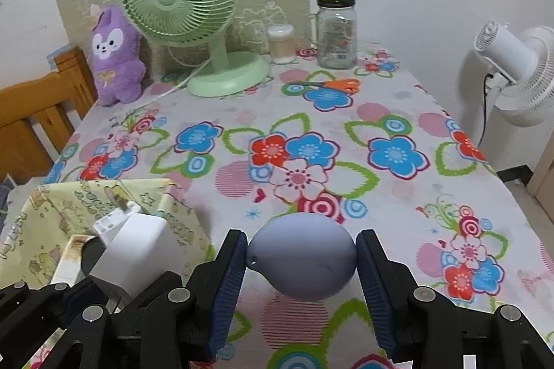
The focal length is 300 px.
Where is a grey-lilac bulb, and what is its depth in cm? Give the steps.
Position in the image: (304, 253)
Endpoints: (266, 223), (344, 286)
Size in pixels = sqrt((344 - 266)**2 + (286 - 223)**2) = 100 px
Physical size ~ 4.1 cm
Distance from the camera = focal length * physical size / size in pixels = 300 * 4.1 / 100 = 12.3 cm
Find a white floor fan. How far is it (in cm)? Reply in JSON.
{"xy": [530, 83], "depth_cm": 54.6}
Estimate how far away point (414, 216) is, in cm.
30.1
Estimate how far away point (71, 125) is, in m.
0.667
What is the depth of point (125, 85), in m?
0.537
